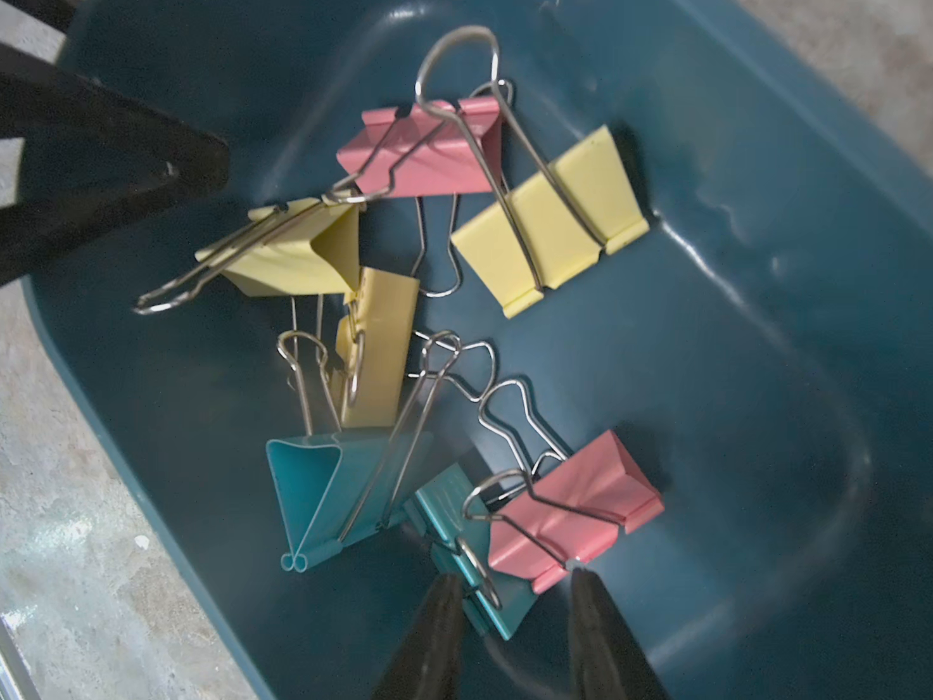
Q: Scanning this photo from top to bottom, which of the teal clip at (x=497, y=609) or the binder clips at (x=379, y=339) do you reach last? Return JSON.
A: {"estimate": "the teal clip"}
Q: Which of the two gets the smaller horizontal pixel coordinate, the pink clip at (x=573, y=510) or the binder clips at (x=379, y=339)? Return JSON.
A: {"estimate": "the binder clips"}
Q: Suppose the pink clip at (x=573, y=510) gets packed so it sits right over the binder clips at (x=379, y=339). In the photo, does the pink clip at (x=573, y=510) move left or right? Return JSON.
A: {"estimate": "left"}
